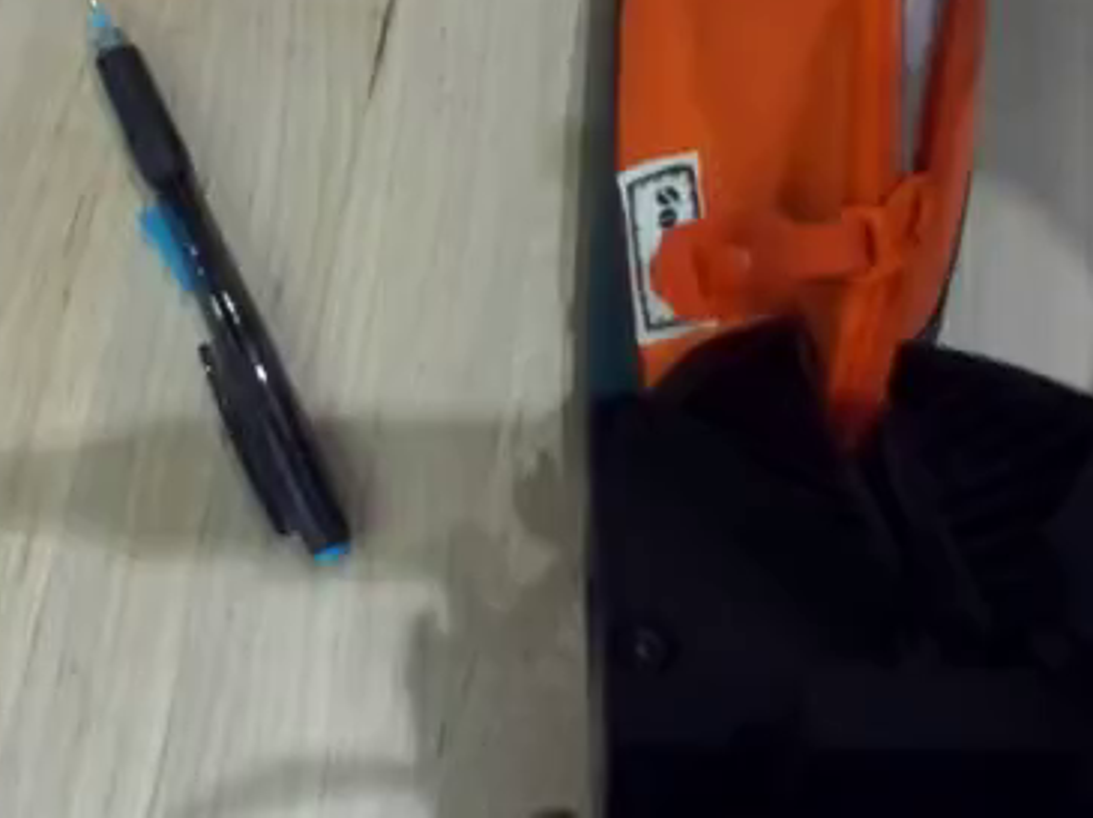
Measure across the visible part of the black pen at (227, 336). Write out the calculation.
Actual size ≈ 14.5 cm
Edges: (87, 9), (324, 562)
Apparent size = √((324 − 87)² + (562 − 9)²) = 602 px
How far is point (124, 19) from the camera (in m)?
0.266
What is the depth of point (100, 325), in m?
0.247
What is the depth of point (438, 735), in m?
0.235
